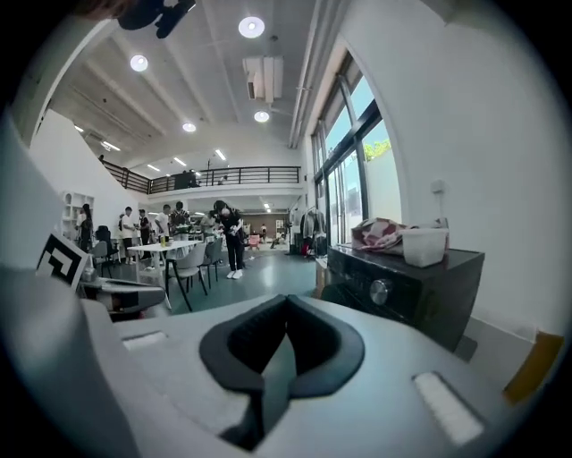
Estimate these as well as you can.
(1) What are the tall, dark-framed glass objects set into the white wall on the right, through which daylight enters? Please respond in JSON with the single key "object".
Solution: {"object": "windows"}
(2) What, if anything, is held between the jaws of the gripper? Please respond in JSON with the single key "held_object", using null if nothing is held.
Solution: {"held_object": null}
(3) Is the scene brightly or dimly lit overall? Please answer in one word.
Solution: Brightly
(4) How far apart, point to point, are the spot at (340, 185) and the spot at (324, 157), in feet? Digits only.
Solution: 4.9
